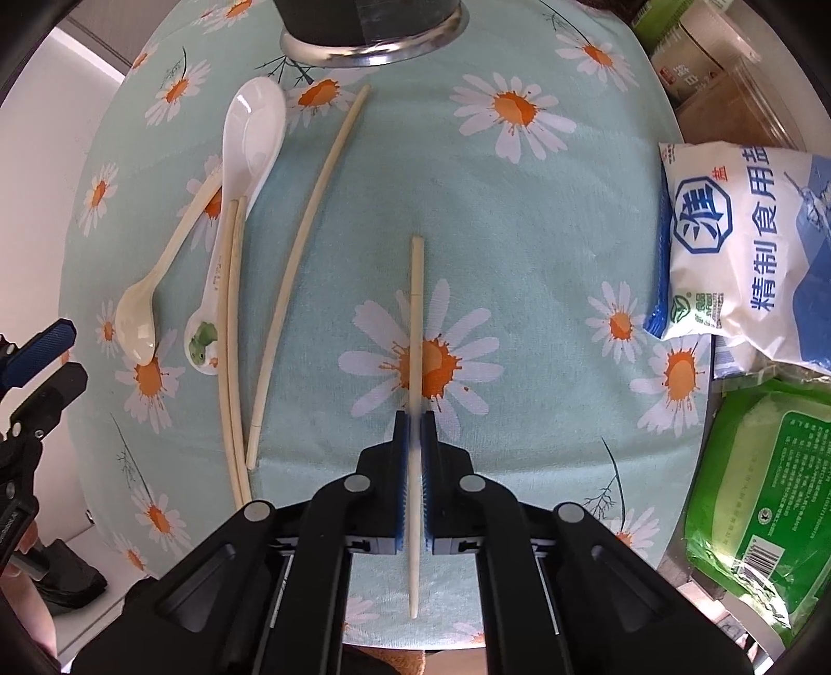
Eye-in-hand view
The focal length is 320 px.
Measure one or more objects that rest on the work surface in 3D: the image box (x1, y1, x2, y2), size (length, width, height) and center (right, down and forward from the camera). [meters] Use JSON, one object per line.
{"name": "white ceramic spoon", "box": [183, 77, 286, 375], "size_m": [0.139, 0.037, 0.031], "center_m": [-0.085, -0.051, 0.114]}

